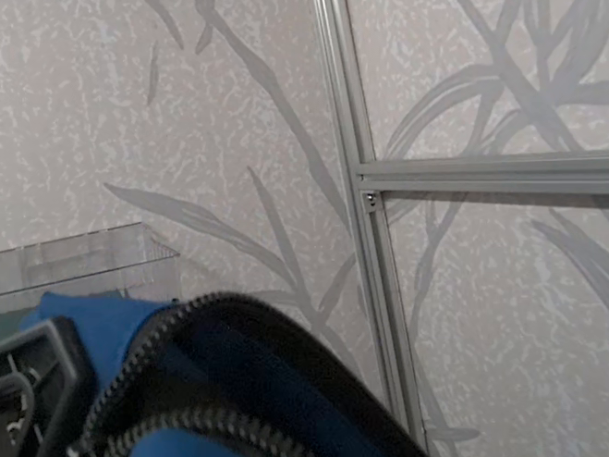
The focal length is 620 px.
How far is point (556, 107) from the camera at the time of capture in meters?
0.645

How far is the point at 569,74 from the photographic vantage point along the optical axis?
626mm

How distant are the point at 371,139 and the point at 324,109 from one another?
0.070 m

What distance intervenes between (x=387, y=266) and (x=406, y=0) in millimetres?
320

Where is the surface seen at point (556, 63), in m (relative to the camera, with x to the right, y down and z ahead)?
(0.218, -0.144, 0.632)

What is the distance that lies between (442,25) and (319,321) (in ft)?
1.235

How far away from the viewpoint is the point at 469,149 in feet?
2.418

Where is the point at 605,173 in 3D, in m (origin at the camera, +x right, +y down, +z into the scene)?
(0.231, -0.046, 0.582)

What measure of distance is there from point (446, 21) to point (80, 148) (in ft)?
1.393

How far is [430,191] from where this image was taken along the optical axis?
799 mm

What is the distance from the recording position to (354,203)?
2.859 feet

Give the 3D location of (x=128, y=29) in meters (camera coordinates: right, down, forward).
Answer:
(-0.211, -0.225, 0.710)

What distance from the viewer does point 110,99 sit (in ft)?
2.307

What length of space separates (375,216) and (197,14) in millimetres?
339

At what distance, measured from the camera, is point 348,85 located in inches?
33.13

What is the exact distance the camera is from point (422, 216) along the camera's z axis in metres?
0.817

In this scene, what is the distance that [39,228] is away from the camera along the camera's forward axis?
2.191 ft
